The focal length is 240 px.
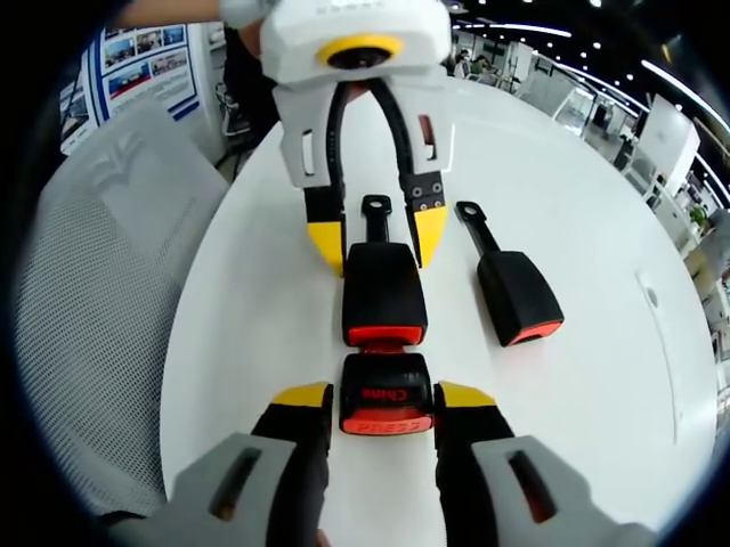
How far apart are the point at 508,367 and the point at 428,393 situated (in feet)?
0.253

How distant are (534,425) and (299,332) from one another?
0.181 metres

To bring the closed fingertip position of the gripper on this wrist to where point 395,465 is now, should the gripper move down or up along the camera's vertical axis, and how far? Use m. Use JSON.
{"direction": "down", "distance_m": 0.048}

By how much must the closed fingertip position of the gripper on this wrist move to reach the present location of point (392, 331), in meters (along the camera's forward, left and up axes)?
(0.007, -0.006, 0.033)

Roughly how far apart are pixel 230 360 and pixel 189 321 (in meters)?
0.058

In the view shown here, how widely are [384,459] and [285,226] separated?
20.9 cm

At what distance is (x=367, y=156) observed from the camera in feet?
0.974

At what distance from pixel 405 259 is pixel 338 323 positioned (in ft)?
0.208

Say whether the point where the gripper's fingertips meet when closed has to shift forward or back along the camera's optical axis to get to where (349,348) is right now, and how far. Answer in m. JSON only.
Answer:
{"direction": "forward", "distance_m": 0.028}

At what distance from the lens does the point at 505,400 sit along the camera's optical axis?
0.431 ft

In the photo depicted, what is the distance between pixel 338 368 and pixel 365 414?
47 millimetres

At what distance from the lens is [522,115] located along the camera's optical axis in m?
0.611

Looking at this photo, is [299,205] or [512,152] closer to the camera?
[299,205]

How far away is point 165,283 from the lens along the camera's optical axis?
17.7 cm

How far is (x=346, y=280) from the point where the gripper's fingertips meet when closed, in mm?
69

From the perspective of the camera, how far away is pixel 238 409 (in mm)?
124

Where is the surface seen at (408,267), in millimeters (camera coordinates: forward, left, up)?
(158, -23, 8)

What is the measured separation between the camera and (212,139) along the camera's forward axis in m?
1.484

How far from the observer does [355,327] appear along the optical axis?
13.0 cm

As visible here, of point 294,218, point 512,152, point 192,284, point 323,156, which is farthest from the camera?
point 512,152

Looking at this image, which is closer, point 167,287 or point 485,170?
point 167,287

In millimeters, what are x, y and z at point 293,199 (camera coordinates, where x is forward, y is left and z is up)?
(239, 86, 84)

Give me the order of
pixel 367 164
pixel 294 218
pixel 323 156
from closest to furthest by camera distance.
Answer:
1. pixel 323 156
2. pixel 294 218
3. pixel 367 164

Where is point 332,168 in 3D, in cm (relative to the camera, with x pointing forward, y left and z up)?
(12.7, 2.4, 6.3)

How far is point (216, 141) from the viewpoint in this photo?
1.523 meters

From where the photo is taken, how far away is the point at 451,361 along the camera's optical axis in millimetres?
149

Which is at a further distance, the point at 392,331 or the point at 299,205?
the point at 299,205
